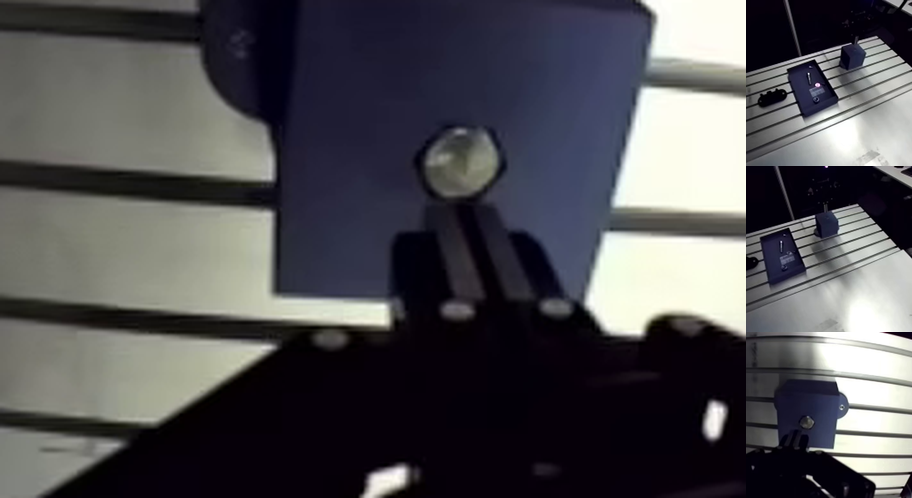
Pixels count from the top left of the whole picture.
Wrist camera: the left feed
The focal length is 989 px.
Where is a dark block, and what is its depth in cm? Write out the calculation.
Position in the image: (399, 39)
Opposite edges: (287, 101), (633, 120)
Apparent size = √((633 - 287)² + (120 - 101)²) = 347 px
Physical size ≈ 7.5 cm
Depth = focal length × physical size / apparent size = 989 × 7.5 / 347 = 21.4 cm
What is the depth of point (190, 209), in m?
0.293
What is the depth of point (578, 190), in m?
0.210
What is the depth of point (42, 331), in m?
0.314
